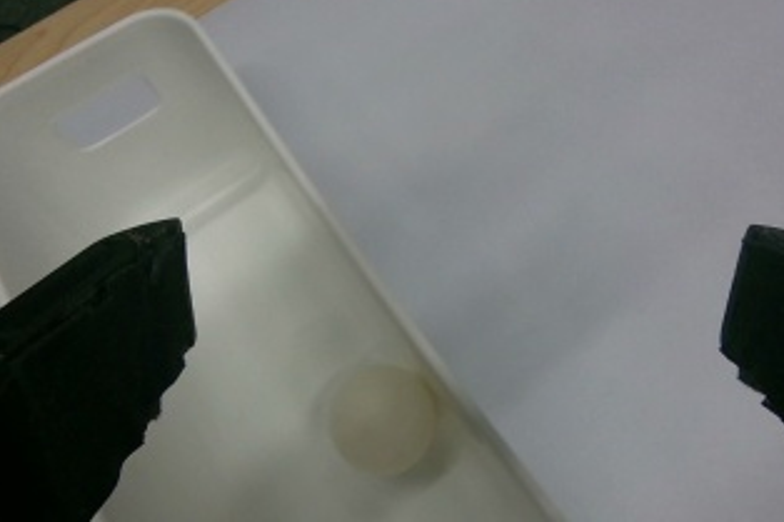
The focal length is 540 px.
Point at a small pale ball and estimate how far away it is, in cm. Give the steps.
Position in the image: (378, 418)
Opposite edges: (328, 420), (438, 420)
Span in pixels = 438 - 328 = 110 px
True span ≈ 4.2 cm
Depth = focal length · true span / span in pixels = 540 · 4.2 / 110 = 20.6 cm
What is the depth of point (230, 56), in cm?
31.3
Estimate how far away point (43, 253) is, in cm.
20.7
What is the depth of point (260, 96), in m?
0.300
